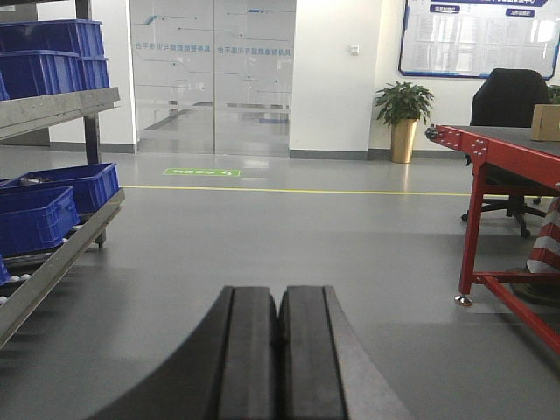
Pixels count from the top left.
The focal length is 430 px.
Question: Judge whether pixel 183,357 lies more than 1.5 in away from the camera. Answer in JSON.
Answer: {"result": true}

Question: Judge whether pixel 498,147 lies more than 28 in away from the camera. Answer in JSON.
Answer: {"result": true}

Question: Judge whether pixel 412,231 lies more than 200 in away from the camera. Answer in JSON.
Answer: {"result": false}

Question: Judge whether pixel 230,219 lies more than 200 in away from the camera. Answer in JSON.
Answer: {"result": false}

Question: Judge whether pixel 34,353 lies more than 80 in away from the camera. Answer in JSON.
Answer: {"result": false}

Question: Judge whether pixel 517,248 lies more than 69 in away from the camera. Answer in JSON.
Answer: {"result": true}

